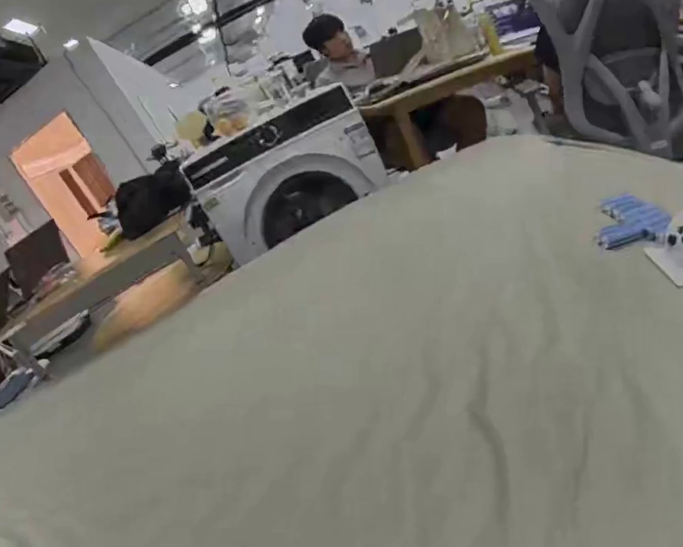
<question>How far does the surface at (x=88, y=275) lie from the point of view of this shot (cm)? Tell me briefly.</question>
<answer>Depth: 113.2 cm.</answer>
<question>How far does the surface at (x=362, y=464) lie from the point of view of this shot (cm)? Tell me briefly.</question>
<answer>Depth: 38.6 cm.</answer>
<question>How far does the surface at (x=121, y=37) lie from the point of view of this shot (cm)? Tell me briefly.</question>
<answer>Depth: 709.7 cm.</answer>
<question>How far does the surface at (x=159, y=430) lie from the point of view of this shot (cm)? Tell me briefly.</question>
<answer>Depth: 57.0 cm.</answer>
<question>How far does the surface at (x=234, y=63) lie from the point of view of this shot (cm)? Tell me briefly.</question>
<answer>Depth: 813.9 cm.</answer>
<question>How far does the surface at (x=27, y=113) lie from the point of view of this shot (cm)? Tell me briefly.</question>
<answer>Depth: 492.4 cm.</answer>
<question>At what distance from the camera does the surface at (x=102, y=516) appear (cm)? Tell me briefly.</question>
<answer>Estimated at 43.3 cm.</answer>
